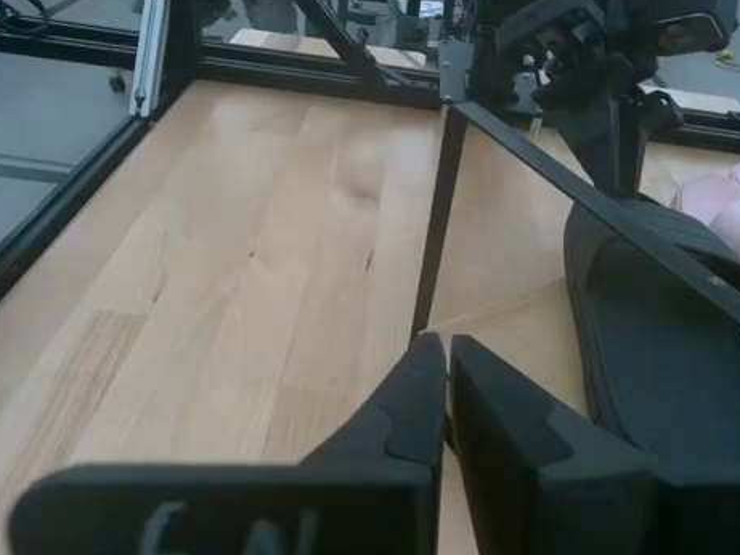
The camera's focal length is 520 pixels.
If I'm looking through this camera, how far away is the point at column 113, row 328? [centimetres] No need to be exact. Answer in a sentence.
Seen from the camera, the point at column 113, row 328 lies at a depth of 34 centimetres.
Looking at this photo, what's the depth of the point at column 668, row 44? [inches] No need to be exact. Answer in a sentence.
Looking through the camera, the point at column 668, row 44 is about 13 inches away.
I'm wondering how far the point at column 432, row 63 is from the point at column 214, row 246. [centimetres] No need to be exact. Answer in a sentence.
From the point at column 214, row 246 to the point at column 432, row 63 it is 44 centimetres.
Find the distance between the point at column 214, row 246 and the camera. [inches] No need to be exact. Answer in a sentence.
The point at column 214, row 246 sits 16 inches from the camera.
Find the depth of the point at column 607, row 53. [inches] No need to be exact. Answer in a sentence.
Seen from the camera, the point at column 607, row 53 lies at a depth of 12 inches.
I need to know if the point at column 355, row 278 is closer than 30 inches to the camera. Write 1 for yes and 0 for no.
1
